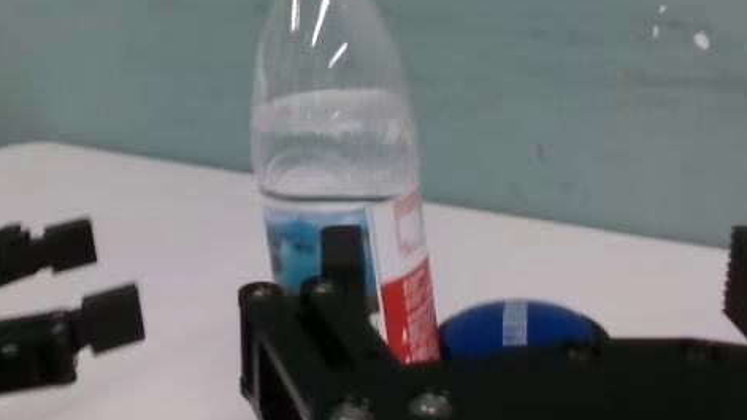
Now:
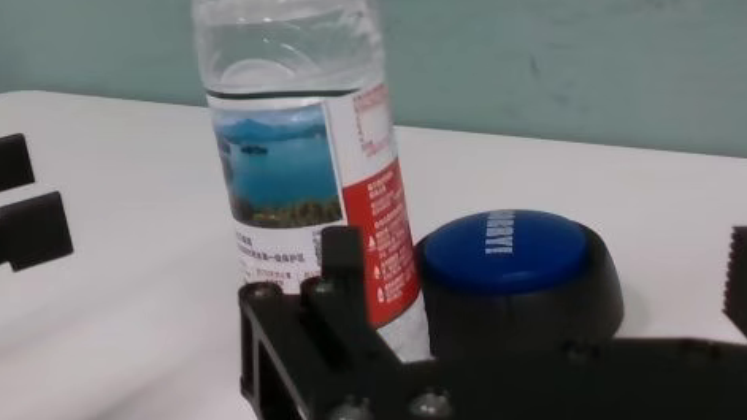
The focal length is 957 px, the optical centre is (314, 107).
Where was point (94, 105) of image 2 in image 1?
[112, 162]
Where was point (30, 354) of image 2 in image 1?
[70, 416]
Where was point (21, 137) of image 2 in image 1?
[86, 221]
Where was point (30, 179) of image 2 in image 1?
[93, 259]
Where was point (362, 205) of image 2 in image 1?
[397, 301]
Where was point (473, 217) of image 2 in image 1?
[490, 306]
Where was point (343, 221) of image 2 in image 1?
[379, 314]
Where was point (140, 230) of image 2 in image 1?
[165, 295]
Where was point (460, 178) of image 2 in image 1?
[470, 256]
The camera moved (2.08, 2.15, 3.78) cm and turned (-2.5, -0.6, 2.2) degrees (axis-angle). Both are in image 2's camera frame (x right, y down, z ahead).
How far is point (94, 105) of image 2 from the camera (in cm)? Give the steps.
Same point in image 1: (112, 162)
Lens distortion: small
Corrected for the turn = (112, 162) rotated by (2.5, 0.6, -2.2) degrees = (124, 128)
Shift in x = 124 − 94 = 30 px
Pixels from centre = 124 − 314 = -190 px
Depth = (focal length × move right − pixels from centre × move ahead) / shift = (957 × 2.08 − (-190) × 3.78) / 30 = (1990.56 − (-718.2)) / 30 = 2708.76 / 30 = 90.3 cm
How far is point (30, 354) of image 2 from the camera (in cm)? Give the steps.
Same point in image 1: (70, 416)
Lens distortion: small
Corrected for the turn = (70, 416) rotated by (2.5, 0.6, -2.2) degrees = (95, 379)
Shift in x = 95 − 30 = 65 px
Pixels from centre = 95 − 314 = -219 px
Depth = (focal length × move right − pixels from centre × move ahead) / shift = (957 × 2.08 − (-219) × 3.78) / 65 = (1990.56 − (-827.82)) / 65 = 2818.38 / 65 = 43.4 cm
